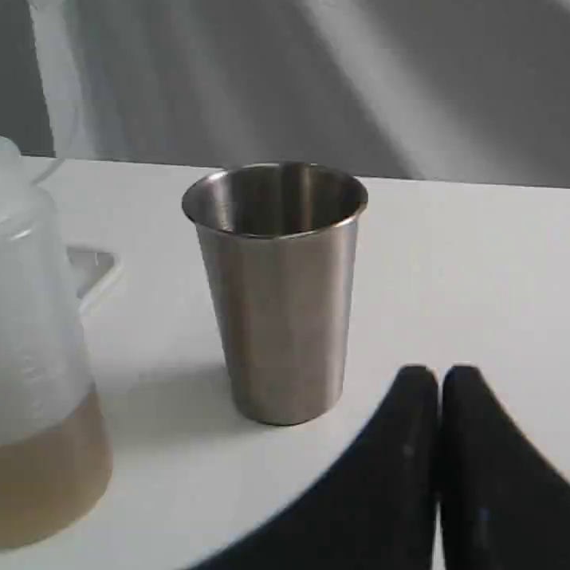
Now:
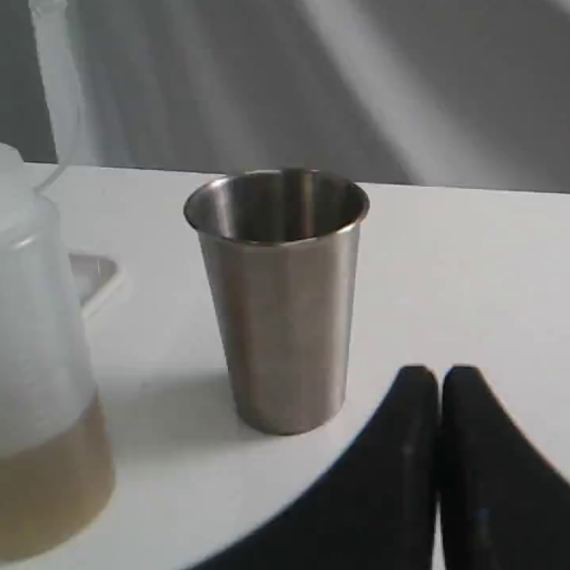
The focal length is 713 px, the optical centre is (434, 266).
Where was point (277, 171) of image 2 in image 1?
[276, 165]
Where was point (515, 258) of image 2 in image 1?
[513, 253]
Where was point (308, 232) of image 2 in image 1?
[306, 225]
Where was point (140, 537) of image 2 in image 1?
[138, 528]
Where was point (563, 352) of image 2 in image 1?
[560, 346]
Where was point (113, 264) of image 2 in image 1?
[111, 256]
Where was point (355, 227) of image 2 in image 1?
[354, 220]
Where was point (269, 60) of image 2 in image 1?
[268, 55]
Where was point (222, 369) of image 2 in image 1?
[219, 361]
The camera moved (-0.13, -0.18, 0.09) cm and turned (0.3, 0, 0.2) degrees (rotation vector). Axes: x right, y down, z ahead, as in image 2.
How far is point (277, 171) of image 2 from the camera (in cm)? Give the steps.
Match in image 1: (276, 165)
Lens distortion: small
Without the rotation = (276, 165) rotated by (-0.3, 0, -0.2) degrees = (276, 169)
Parallax in y = 169 - 171 = -2 px, too small to triangulate
Estimated depth ≈ 38.7 cm
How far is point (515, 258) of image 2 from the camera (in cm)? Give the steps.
Match in image 1: (513, 253)
Lens distortion: small
Without the rotation = (513, 253) rotated by (-0.3, 0, -0.2) degrees = (513, 256)
Parallax in x = 513 - 515 = -2 px, too small to triangulate
Estimated depth ≈ 59.8 cm
